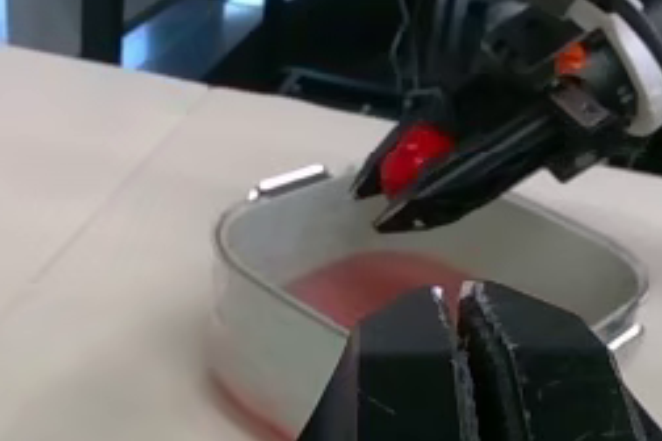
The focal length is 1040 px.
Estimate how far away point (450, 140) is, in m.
0.377
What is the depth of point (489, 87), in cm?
37.1
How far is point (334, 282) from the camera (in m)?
0.434
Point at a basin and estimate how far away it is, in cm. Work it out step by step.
Pixel: (264, 303)
Edge pixels: (212, 325), (591, 230)
Size in pixels = √((591 − 212)² + (325 − 230)²) = 391 px
True size ≈ 14.8 cm
Distance = focal length × true size / size in pixels = 1040 × 14.8 / 391 = 39.4 cm
